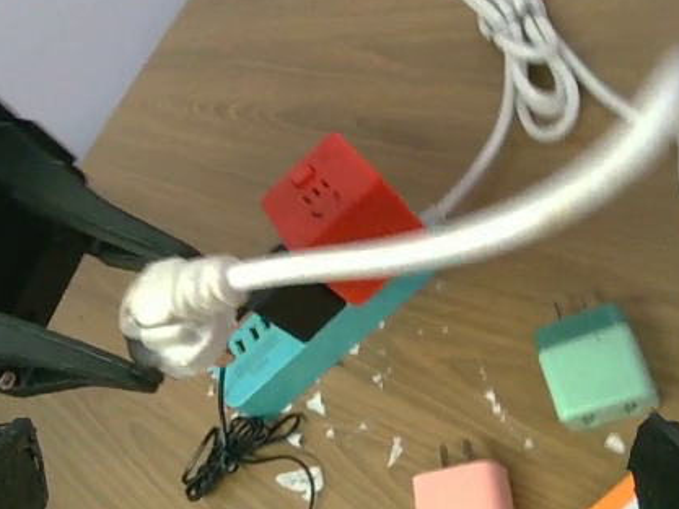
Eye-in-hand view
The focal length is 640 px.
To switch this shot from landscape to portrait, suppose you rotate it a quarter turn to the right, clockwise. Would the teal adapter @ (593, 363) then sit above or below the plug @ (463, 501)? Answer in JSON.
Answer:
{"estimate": "below"}
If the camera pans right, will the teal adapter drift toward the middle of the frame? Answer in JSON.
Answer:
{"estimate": "yes"}
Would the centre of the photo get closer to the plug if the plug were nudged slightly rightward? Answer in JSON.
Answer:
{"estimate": "no"}
